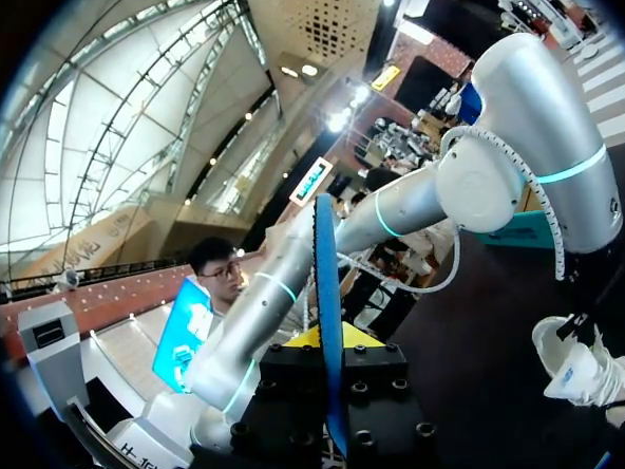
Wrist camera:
Seen from the camera, the spot at (387, 310) lies at a depth of 1.39 meters.
Between the spot at (269, 61) and the spot at (387, 310), the distance is 6.20 meters.
The spot at (281, 161) is at a depth of 6.61 meters.
The spot at (267, 108) has a depth from the camera of 5.72 meters.
